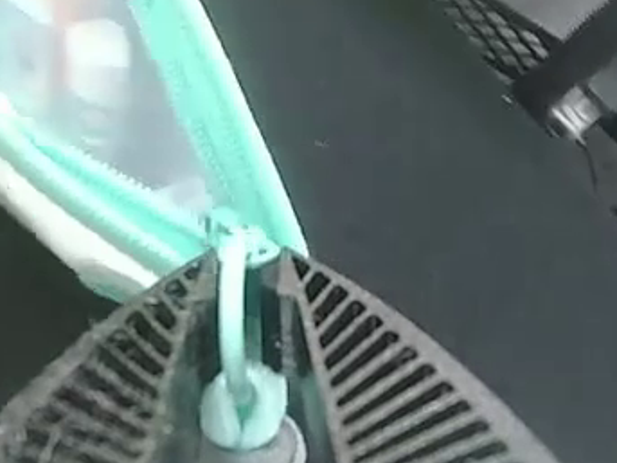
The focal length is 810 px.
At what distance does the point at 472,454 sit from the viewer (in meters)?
0.090

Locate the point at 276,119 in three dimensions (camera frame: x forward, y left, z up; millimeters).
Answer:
(375, 15, 52)

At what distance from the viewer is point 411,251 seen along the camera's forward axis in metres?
0.373

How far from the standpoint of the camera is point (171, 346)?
0.107 metres

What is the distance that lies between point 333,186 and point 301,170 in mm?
17

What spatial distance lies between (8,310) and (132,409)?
0.216 meters

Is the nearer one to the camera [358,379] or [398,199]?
[358,379]

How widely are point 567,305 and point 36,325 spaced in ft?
0.803

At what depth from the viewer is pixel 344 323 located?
0.113 metres

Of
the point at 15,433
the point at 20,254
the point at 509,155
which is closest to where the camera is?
the point at 15,433

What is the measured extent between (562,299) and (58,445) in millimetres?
343

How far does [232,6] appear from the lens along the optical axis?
0.394 m

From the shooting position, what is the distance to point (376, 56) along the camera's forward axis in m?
0.419

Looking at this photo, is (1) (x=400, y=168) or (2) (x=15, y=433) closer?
(2) (x=15, y=433)

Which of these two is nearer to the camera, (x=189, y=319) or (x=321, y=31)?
(x=189, y=319)

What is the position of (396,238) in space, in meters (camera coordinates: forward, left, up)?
(0.373, -0.041, -0.003)

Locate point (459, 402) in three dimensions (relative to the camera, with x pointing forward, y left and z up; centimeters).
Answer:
(9.6, -1.8, -2.0)

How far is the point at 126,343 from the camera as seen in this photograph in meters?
0.107

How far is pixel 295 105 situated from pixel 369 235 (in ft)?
0.237

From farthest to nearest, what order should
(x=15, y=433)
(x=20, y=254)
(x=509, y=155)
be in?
1. (x=509, y=155)
2. (x=20, y=254)
3. (x=15, y=433)

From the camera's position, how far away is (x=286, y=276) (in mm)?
123

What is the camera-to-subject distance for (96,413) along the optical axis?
0.309 ft
